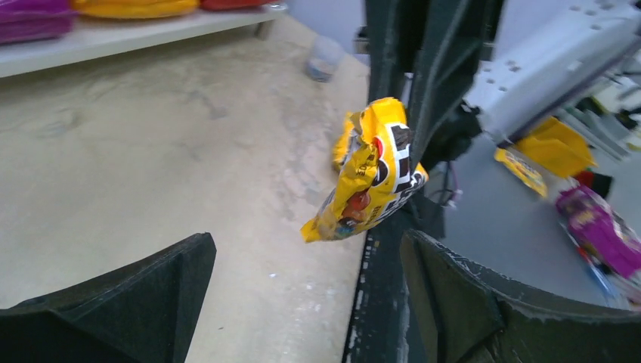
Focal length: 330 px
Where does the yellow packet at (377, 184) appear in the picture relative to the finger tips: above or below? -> above
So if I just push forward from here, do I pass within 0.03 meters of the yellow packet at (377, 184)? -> no
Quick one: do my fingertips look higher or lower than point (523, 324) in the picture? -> higher
